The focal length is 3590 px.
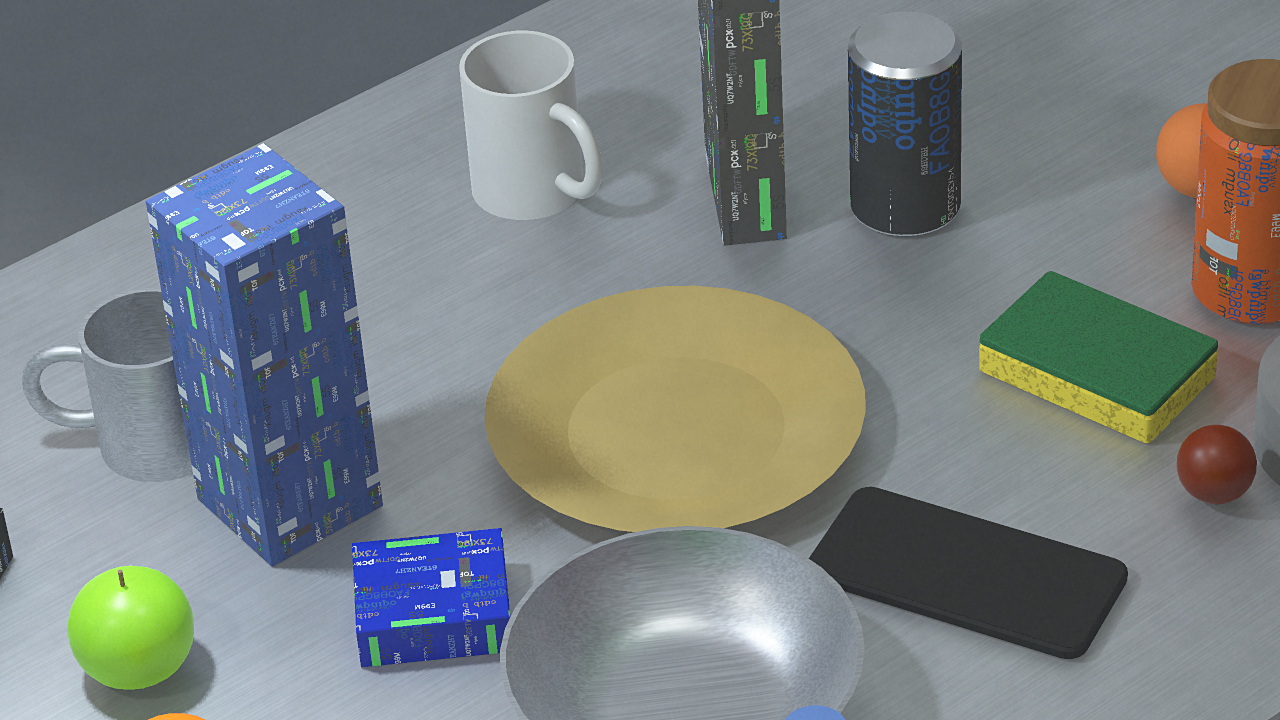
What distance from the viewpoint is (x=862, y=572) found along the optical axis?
190.0cm

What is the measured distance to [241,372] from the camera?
1.85 meters

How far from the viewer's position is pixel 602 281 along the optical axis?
6.936ft

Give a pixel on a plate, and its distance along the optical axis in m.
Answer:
(675, 409), 2.016 m

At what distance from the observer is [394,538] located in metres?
1.95

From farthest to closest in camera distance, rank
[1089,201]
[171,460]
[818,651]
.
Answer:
[1089,201]
[171,460]
[818,651]

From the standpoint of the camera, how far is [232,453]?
1910 millimetres

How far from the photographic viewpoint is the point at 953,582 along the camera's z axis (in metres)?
1.89

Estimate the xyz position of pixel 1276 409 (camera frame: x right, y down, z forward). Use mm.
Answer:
(341, 26, 1923)

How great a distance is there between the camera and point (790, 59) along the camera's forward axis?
2278 millimetres

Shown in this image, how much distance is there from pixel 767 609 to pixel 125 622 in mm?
331

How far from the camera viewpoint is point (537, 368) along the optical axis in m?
2.03

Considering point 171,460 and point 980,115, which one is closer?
point 171,460

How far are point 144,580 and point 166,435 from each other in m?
0.15

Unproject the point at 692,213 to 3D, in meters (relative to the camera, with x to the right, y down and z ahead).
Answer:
(0.032, -0.088, 2.160)

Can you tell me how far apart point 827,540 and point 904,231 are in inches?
10.75

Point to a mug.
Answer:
(525, 126)

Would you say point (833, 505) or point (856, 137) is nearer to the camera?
point (833, 505)

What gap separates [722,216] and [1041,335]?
21.8 cm
